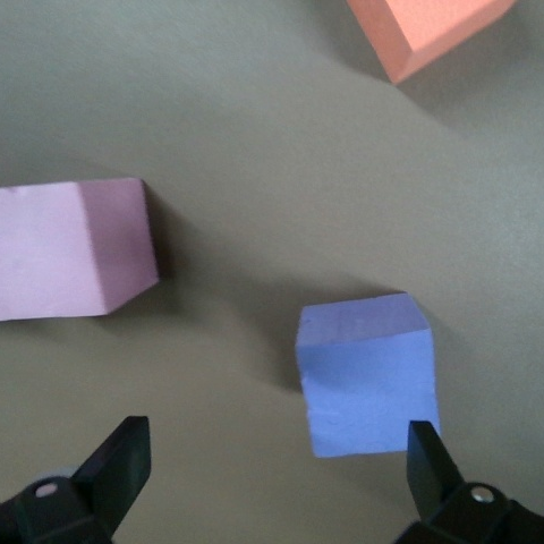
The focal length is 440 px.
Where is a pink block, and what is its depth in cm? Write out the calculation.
Location: (52, 249)
Edges: (47, 185), (58, 316)
Apparent span = sqrt((58 - 47)^2 + (316 - 185)^2) = 131 px
Actual span ≈ 5.8 cm
Depth = focal length * actual span / apparent span = 440 * 5.8 / 131 = 19.5 cm
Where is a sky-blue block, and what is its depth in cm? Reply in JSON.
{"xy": [365, 351], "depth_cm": 18.6}
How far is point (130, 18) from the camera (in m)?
0.219
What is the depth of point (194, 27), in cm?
21.8
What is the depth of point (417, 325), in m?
0.188
